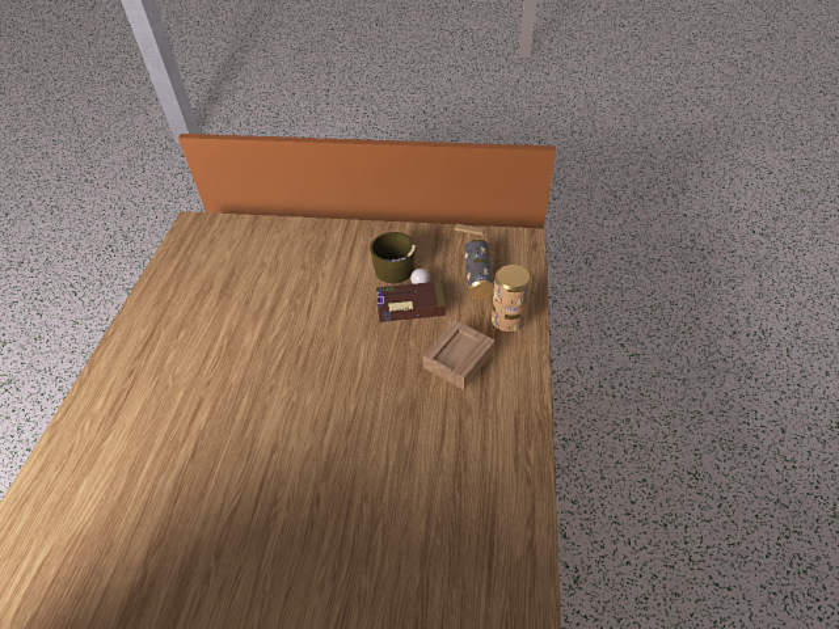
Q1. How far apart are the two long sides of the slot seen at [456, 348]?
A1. 0.04 m

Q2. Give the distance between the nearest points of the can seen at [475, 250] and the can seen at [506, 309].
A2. 0.03 m

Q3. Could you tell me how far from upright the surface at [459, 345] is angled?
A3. 90 deg

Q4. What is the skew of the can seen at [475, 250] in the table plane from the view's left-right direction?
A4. 89 deg

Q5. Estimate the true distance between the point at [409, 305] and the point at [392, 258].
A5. 0.17 m

